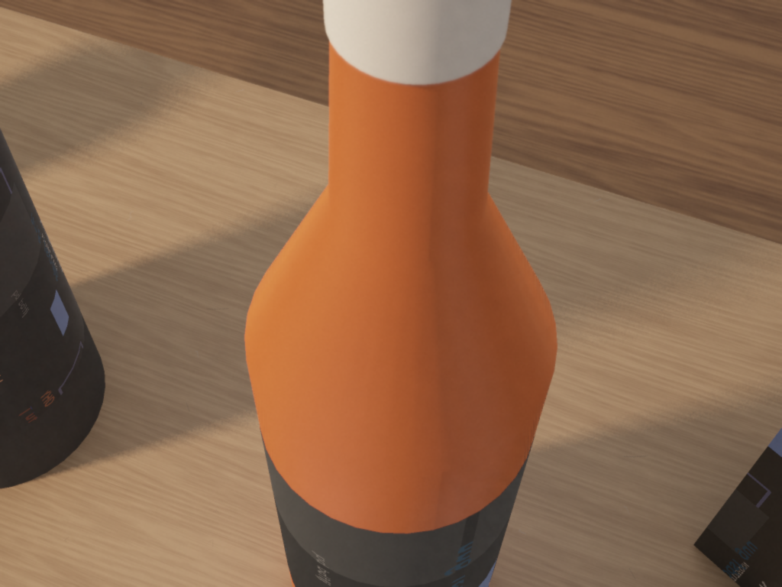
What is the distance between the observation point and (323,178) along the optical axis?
0.52 m

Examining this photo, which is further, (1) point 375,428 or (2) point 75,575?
(2) point 75,575

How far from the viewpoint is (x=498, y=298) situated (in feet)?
0.70

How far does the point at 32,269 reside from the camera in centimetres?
35.4

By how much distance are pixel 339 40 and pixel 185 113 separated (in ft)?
1.30

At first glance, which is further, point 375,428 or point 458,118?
point 375,428

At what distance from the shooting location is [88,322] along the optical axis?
1.534ft

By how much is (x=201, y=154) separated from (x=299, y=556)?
0.883 ft

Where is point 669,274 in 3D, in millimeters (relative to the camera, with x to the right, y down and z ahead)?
(132, -9, 488)

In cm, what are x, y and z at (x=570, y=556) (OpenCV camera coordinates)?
(7.2, 10.5, 41.1)

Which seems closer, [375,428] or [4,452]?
[375,428]

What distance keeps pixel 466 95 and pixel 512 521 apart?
284mm

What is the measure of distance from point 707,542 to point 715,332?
0.11m

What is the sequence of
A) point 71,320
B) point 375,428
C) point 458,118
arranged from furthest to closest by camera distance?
point 71,320 → point 375,428 → point 458,118

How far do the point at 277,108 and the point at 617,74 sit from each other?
1313 mm

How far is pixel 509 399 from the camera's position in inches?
9.01

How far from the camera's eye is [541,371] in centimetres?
23.7

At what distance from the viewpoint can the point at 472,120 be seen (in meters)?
0.17

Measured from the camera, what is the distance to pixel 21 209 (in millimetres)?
341

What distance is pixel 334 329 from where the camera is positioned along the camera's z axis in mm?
213

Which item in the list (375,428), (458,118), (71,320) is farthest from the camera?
(71,320)

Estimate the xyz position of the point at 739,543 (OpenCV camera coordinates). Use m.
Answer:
(0.131, 0.094, 0.385)

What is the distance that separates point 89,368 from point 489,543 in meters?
0.20
